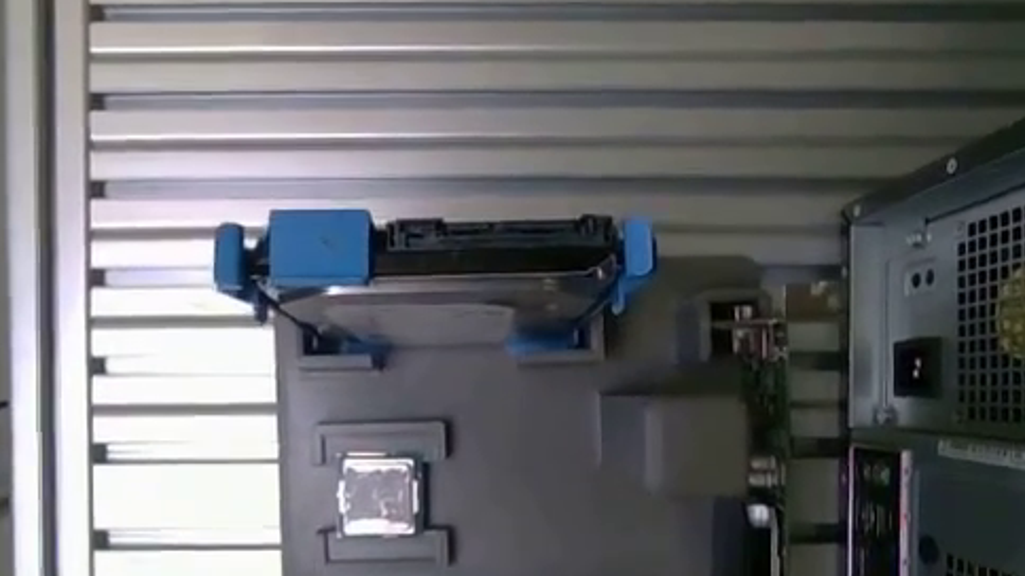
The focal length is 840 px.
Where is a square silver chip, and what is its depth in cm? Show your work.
Position in the image: (378, 483)
Edges: (337, 496), (420, 496)
Span in the image = 420 - 337 = 83 px
True span ≈ 3.5 cm
Depth = focal length * true span / span in the image = 840 * 3.5 / 83 = 35.4 cm
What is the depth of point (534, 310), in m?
0.267
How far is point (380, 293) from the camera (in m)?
0.228
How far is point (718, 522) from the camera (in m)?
0.337
